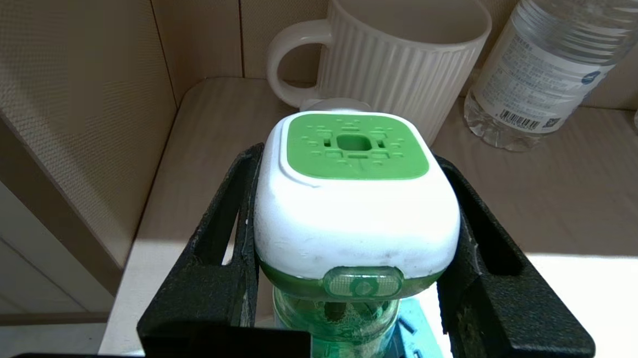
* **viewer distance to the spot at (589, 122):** 12 inches
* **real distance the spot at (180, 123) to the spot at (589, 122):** 14 inches
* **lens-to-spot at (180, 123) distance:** 11 inches
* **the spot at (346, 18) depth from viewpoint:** 8 inches
